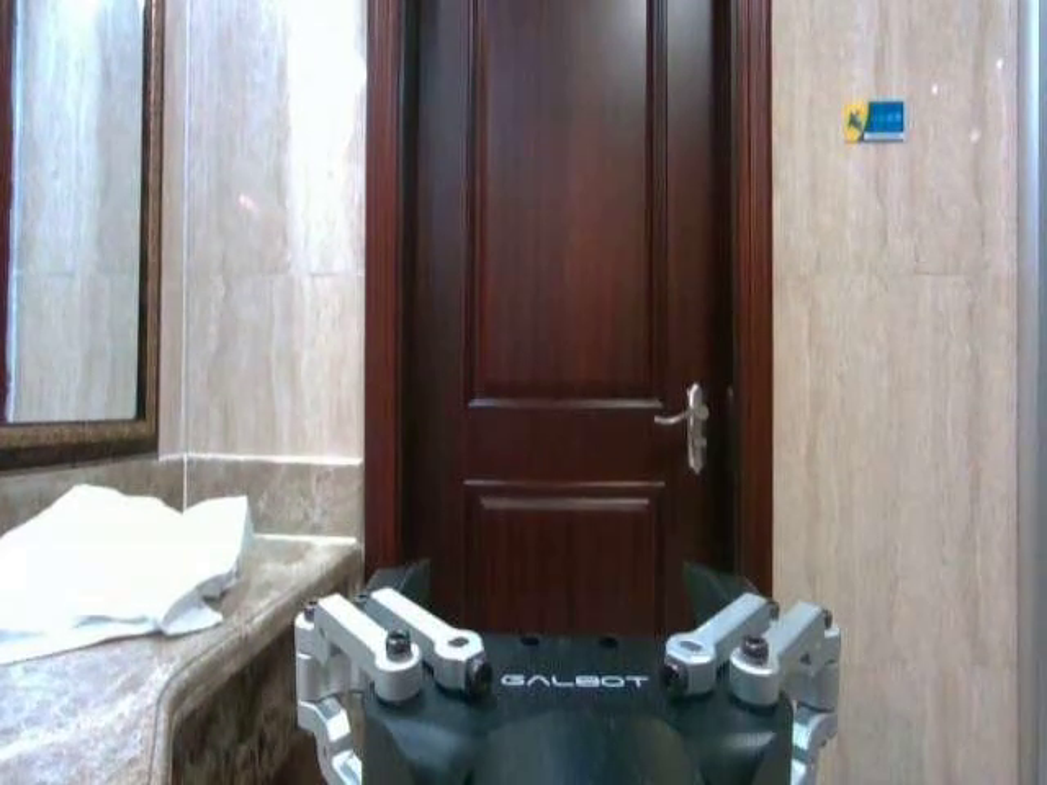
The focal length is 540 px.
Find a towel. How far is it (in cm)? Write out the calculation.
Location: (116, 561)
Edge pixels: (109, 488), (133, 635)
Span in pixels = sqrt((133 - 109)**2 + (635 - 488)**2) = 149 px
Real span ~ 17.6 cm
Depth = focal length * real span / span in pixels = 540 * 17.6 / 149 = 63.8 cm
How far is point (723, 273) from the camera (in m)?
1.16
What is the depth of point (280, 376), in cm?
111.3
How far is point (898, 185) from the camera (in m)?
1.08
